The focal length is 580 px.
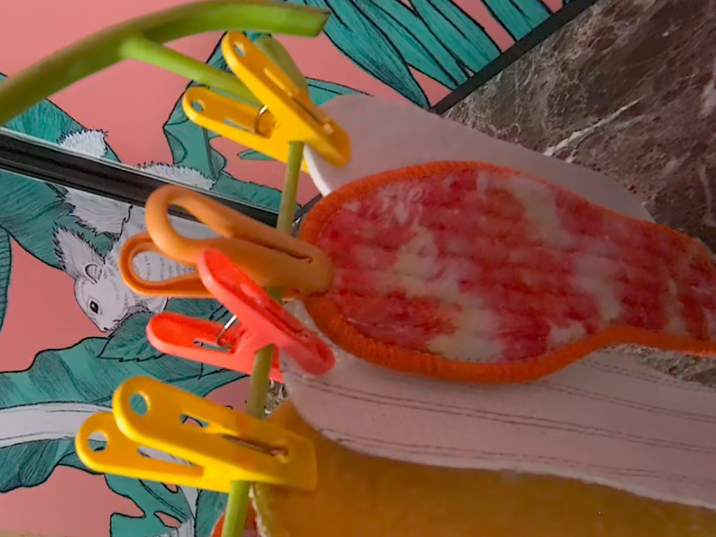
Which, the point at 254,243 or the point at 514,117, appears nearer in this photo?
the point at 254,243

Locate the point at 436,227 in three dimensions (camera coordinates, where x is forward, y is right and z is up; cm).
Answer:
(21.5, 2.4, 1.2)

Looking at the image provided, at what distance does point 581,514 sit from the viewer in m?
0.187

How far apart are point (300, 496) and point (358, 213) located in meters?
0.090

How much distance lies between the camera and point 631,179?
0.394 m

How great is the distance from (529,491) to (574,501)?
1.5cm

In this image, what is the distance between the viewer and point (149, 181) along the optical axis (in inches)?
28.36

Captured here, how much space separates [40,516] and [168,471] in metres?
0.585

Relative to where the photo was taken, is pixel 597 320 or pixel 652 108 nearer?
pixel 597 320

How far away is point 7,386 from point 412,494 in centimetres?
59.9

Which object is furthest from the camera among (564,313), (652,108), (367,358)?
(652,108)

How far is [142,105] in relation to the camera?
1.985 feet

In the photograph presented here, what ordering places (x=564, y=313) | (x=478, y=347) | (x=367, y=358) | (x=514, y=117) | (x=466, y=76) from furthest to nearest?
(x=466, y=76) > (x=514, y=117) > (x=564, y=313) > (x=478, y=347) > (x=367, y=358)

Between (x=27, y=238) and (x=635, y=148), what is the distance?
1.965 ft

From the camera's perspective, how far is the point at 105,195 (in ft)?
2.314

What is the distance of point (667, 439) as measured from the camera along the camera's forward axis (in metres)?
0.217

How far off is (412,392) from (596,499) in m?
0.063

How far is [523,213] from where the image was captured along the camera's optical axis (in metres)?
0.244

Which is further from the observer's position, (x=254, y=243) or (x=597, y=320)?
(x=597, y=320)

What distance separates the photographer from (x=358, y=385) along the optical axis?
0.170 metres

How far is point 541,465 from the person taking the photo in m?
0.179

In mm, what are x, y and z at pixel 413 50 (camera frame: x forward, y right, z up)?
(542, 37, 166)

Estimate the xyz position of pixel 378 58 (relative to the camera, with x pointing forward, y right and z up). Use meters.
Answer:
(0.552, 0.010, 0.166)
